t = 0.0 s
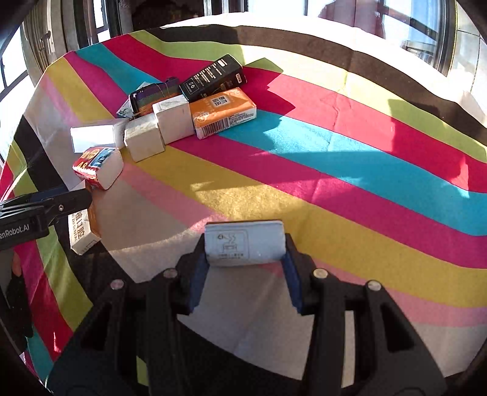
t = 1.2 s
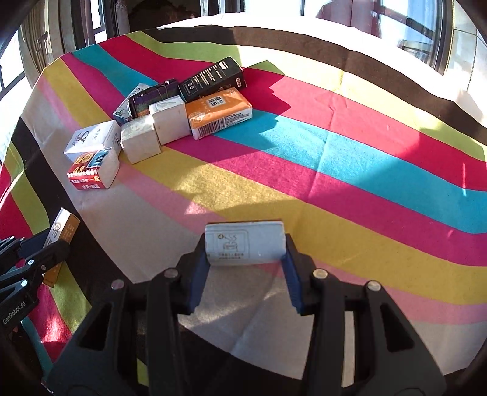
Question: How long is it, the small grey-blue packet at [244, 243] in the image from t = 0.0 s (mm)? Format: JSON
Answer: {"answer_mm": 45}

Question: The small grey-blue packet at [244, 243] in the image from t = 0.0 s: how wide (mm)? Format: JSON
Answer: {"answer_mm": 26}

